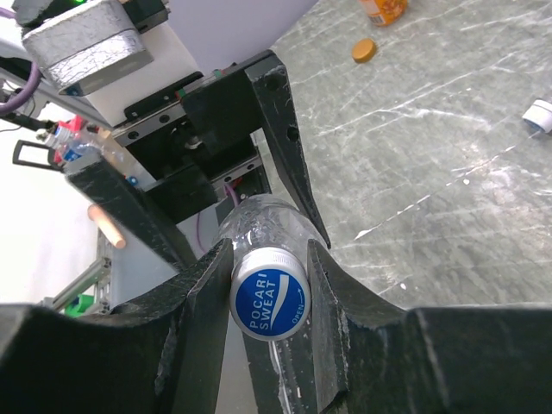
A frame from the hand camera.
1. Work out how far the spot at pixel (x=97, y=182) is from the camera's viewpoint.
approximately 0.18 metres
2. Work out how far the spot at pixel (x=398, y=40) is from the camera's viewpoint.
approximately 0.53 metres
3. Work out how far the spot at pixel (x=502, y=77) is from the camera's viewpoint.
approximately 0.41 metres
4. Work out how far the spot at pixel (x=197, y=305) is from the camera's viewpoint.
approximately 0.09 metres
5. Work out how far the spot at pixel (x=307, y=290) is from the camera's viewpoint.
approximately 0.13 metres
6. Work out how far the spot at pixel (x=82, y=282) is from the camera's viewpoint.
approximately 0.87 metres
